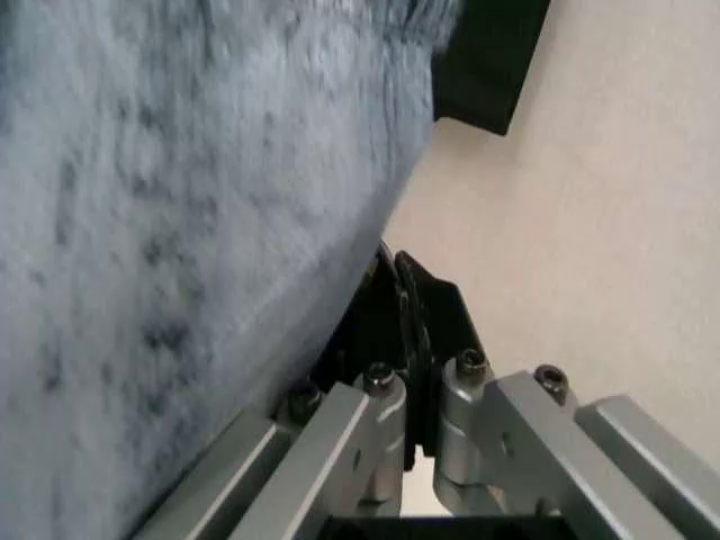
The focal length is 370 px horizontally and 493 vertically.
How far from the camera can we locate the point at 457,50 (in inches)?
11.15
